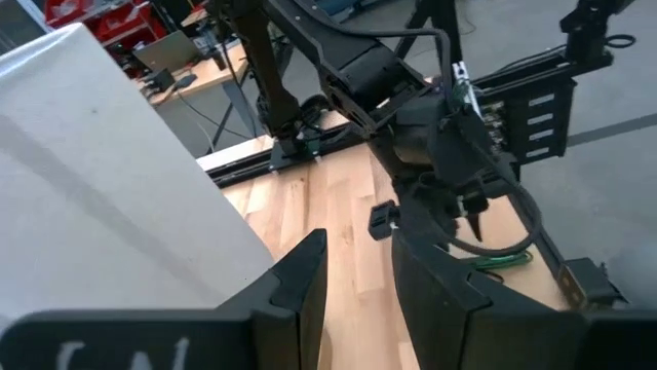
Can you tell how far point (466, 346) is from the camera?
2.4in

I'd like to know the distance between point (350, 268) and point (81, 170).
16.1in

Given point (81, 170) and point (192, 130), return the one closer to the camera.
point (81, 170)

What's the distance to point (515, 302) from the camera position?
2.4in

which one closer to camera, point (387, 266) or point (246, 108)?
point (387, 266)

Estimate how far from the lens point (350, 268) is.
20.6in

